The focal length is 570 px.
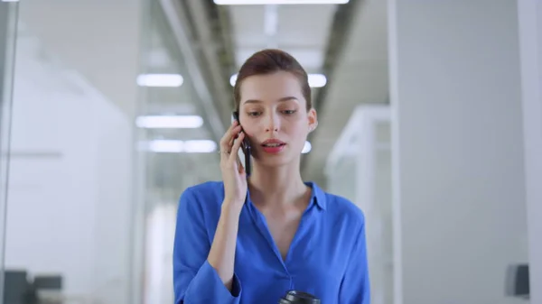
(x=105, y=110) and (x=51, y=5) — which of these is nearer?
(x=51, y=5)

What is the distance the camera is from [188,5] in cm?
487

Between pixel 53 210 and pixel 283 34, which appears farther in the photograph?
pixel 283 34

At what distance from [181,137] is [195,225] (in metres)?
5.20

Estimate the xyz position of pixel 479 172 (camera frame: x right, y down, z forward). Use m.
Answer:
(0.99, 0.10, 2.73)

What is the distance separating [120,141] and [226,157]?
2524mm

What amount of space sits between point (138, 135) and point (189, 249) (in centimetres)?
271

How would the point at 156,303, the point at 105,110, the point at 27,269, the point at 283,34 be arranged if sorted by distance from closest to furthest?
the point at 27,269 → the point at 105,110 → the point at 156,303 → the point at 283,34

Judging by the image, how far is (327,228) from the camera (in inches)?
49.3

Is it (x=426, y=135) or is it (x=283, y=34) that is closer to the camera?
(x=426, y=135)

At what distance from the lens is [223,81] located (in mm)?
7125

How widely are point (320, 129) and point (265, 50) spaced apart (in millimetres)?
8163

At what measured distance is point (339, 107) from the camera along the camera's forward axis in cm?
834

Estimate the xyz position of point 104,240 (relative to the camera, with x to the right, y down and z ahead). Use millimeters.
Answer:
(-974, 517, 3359)

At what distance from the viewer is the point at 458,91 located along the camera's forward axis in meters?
2.69

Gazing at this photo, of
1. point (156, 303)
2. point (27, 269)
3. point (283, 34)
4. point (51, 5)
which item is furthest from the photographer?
point (283, 34)

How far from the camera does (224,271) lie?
110cm

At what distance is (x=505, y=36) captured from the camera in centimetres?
267

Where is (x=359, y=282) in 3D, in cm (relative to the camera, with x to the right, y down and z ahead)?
(19, 29, 126)

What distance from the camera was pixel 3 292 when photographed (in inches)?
82.2

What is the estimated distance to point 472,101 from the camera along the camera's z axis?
8.82 feet

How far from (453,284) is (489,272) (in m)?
0.19

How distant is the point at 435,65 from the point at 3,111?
1858 mm
